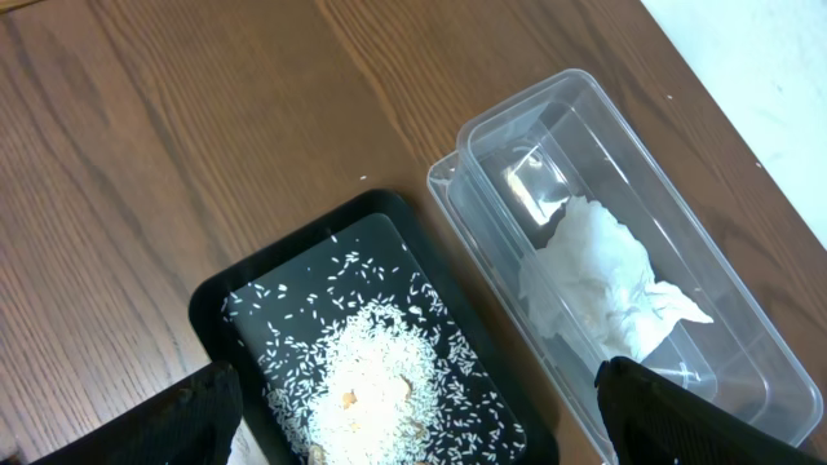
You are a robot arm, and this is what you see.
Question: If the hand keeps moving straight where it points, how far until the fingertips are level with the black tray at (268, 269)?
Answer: 0.239 m

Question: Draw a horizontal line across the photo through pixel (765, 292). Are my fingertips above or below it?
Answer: below

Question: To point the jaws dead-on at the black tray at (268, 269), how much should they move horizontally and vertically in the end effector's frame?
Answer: left 0.128 m and down 0.114 m

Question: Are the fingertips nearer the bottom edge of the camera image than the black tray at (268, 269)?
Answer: yes

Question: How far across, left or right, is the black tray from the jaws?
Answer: left 0.128 m

